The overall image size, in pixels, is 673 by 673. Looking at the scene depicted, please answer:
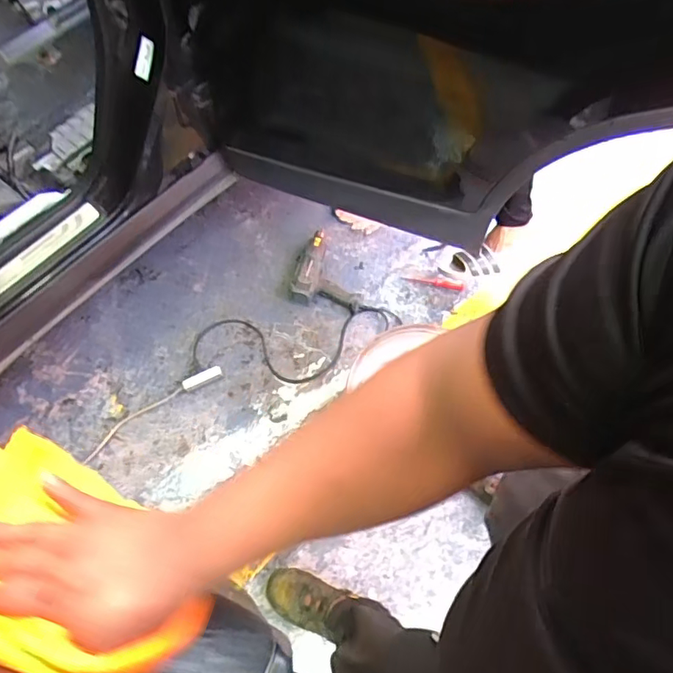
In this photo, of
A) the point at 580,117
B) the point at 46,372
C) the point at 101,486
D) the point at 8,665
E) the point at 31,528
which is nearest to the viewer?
the point at 8,665

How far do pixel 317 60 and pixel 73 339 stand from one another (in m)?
0.984

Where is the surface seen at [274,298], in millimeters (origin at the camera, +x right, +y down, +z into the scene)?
(-180, -110, 1514)

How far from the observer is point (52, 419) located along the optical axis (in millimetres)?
1350

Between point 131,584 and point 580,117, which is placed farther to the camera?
point 580,117

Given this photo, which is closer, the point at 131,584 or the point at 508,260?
the point at 131,584

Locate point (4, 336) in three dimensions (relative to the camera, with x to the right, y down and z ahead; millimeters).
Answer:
(-686, 1, 1077)

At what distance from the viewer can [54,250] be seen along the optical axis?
1.083 metres

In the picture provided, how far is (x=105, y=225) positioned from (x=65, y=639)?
2.923 ft

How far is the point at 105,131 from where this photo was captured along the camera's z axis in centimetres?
106.0

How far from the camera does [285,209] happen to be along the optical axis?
159.3cm

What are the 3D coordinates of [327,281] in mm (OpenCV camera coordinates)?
(-26, -156, 1471)

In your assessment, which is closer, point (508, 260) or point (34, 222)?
point (34, 222)

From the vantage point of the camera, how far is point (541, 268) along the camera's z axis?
0.988 feet

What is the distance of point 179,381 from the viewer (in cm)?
139.9

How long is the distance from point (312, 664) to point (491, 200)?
1.138 meters

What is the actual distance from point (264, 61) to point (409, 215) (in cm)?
55.9

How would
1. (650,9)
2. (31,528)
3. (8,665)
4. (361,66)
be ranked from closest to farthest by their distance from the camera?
1. (8,665)
2. (31,528)
3. (650,9)
4. (361,66)

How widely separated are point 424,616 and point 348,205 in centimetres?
96.6

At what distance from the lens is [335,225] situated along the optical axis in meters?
1.593

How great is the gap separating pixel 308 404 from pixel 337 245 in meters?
0.493

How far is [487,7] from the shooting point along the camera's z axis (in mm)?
809

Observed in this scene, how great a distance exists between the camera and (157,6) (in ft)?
2.995
